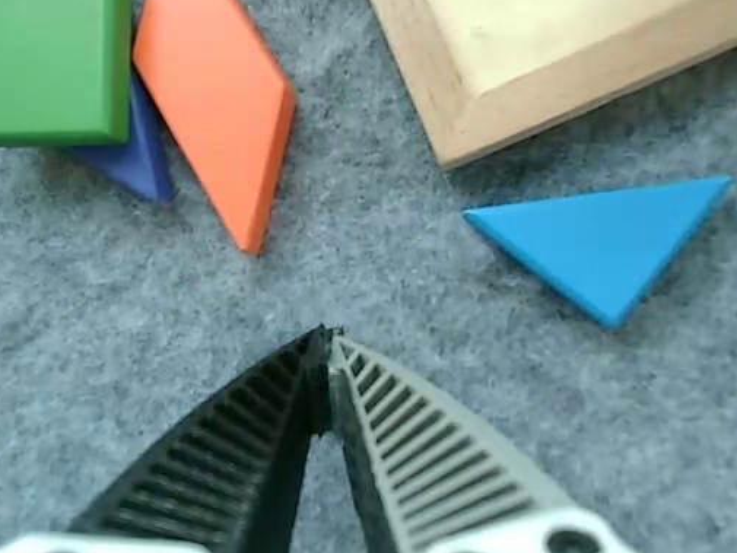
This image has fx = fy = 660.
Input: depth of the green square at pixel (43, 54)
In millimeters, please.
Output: 126 mm.
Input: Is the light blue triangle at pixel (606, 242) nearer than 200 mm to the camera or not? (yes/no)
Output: Yes.
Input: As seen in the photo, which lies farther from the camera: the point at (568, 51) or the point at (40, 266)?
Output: The point at (40, 266).
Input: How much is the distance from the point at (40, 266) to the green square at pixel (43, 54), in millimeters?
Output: 45 mm.
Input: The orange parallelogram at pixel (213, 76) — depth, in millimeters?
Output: 127 mm.
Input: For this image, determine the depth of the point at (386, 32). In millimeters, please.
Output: 123 mm.
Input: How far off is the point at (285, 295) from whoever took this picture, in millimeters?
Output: 132 mm.
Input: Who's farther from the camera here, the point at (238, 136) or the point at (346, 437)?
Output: The point at (238, 136).
